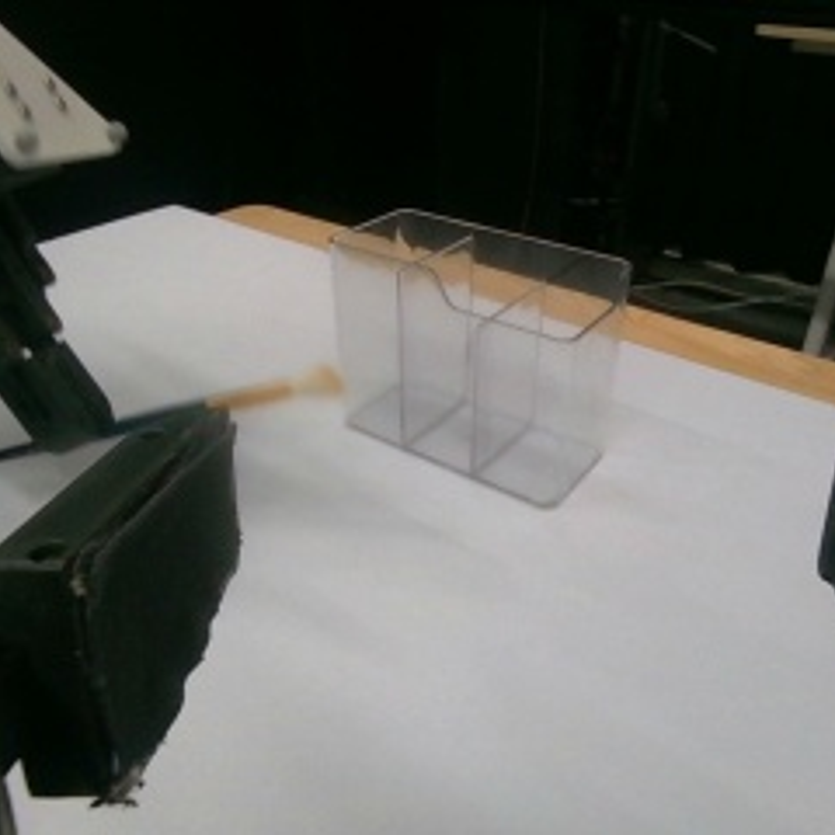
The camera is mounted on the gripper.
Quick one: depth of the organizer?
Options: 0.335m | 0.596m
0.335m
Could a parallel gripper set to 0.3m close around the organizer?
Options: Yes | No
Yes
